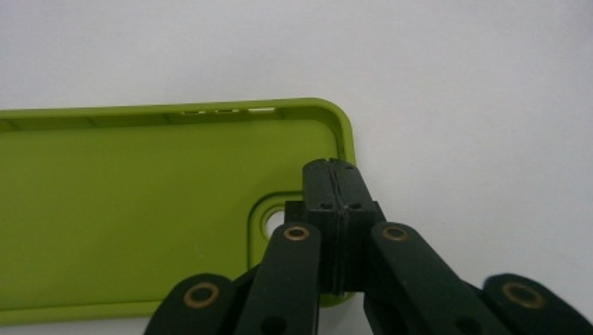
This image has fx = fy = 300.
Question: How far is the point at [306, 99] away from the point at [77, 133] in millimetres? Roughly is fine. Use a full sentence.
Answer: The vector from the point at [306, 99] to the point at [77, 133] has a length of 89 mm.

Question: What's the distance between the point at [172, 80] and the point at [101, 152] in millimetres? Roughly is fine. Use a full sentence.
Answer: The distance separating the point at [172, 80] and the point at [101, 152] is roughly 46 mm.

Question: Is the distance from the camera to the point at [172, 80] greater than the distance to the point at [306, 99]?
Answer: Yep

Question: Please compute the straight-line distance between the point at [46, 20] and the point at [532, 148]. I need it in millimetres. Roughly is fine. Use a full sentence.
Answer: The estimated distance from the point at [532, 148] to the point at [46, 20] is 238 mm.

